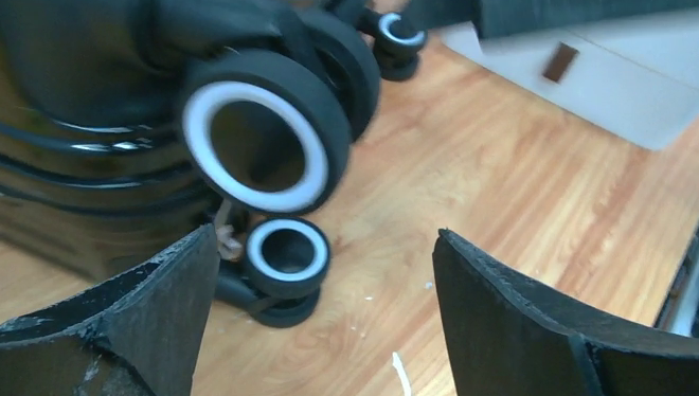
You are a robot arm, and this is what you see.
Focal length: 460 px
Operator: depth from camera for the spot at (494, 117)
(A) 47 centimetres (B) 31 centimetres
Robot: A
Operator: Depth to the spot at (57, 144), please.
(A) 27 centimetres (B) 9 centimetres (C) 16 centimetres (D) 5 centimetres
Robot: C
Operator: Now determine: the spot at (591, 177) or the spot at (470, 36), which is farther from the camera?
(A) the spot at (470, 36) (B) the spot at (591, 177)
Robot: A
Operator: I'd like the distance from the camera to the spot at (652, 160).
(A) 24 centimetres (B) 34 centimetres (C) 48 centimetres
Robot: C
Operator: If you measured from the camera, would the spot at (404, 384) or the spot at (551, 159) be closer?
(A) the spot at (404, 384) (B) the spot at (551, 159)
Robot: A
